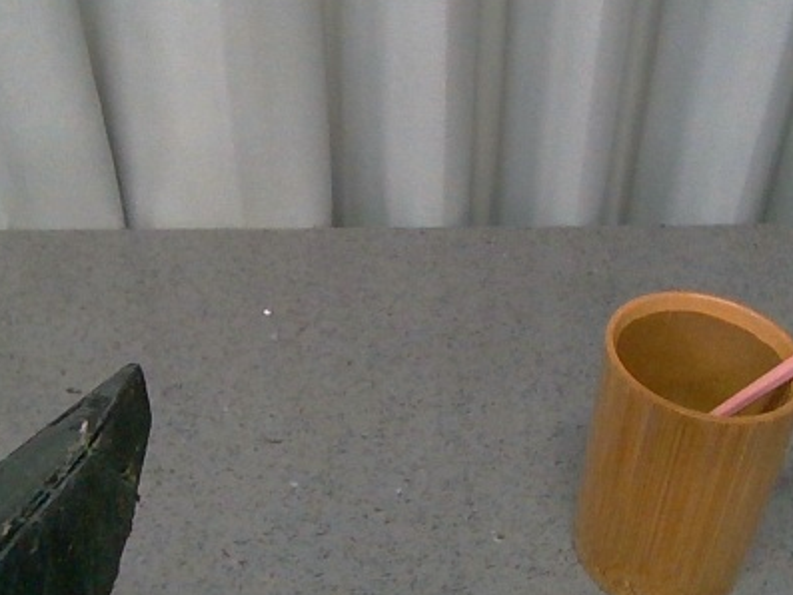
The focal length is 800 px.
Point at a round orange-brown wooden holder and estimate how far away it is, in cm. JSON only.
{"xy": [680, 478], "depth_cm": 32.4}
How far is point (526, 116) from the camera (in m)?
0.656
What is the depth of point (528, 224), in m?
0.698
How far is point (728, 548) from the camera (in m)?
0.344
